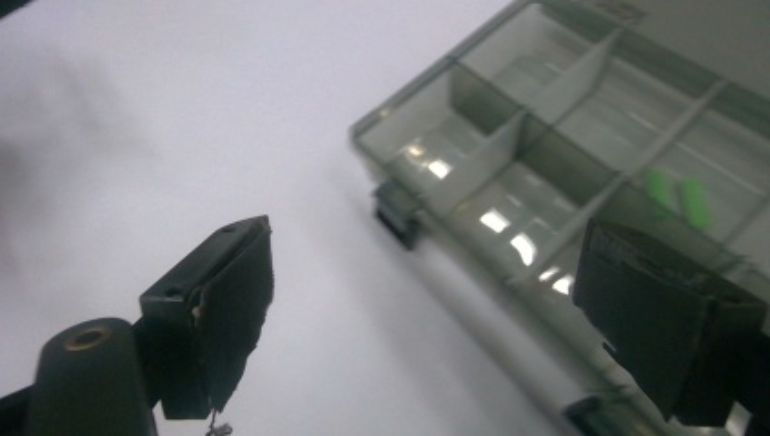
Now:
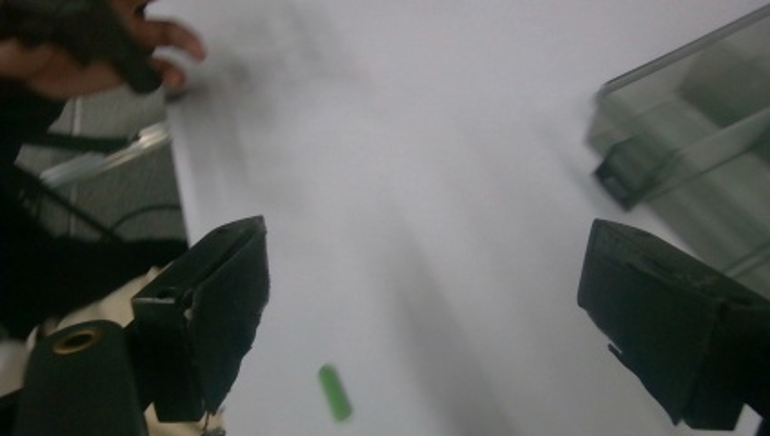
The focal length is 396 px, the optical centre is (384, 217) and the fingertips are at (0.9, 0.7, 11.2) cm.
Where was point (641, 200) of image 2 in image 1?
[421, 238]
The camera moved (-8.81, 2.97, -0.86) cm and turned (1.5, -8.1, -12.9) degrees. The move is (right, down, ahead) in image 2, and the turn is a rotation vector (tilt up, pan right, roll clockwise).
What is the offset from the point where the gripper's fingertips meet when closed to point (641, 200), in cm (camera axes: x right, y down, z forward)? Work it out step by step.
Match in image 1: (421, 238)
Lens distortion: small
Without the rotation = (421, 238) rotated by (-1.5, 8.1, 12.9) degrees = (471, 263)
Parallax in x = 471 - 641 = -170 px
Pixels from centre = 471 - 384 = 87 px
Depth = (focal length * move right - pixels from centre * move ahead) / parallax = (396 * (-8.81) - 87 * (-0.86)) / (-170) = (-3488.76 - (-74.82)) / (-170) = -3413.94 / (-170) = 20.1 cm
Right of the camera ≈ 13.2 cm
Down from the camera ≈ -0.8 cm
From the fingertips = (right, down, depth) - fingertips = (13.2, -0.8, 20.1) - (0.9, 0.7, 11.2) = (12.3, -1.5, 8.9) cm
Between the fingers? no
